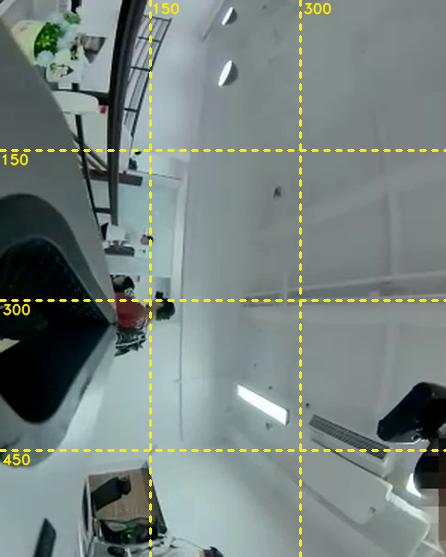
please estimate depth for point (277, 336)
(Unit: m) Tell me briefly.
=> Looking through the camera, point (277, 336) is about 3.44 m away.
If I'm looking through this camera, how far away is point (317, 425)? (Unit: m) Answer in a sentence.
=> In this image, the depth of point (317, 425) is roughly 1.71 m.
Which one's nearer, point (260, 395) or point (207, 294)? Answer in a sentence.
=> When point (260, 395) and point (207, 294) are compared by distance to the camera, the closer is point (260, 395).
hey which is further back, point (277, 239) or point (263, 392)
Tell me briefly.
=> For point (277, 239) versus point (263, 392), the deeper object is point (277, 239).
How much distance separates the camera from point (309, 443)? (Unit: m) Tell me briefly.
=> The range from the camera to point (309, 443) is 1.74 m.
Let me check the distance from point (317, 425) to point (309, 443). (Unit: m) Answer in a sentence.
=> A straight line from point (317, 425) to point (309, 443) would be 0.25 m long.
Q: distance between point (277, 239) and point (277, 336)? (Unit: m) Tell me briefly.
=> Between point (277, 239) and point (277, 336), the distance is 1.67 m.
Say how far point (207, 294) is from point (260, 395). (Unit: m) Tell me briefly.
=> From point (207, 294) to point (260, 395) it is 2.06 m.
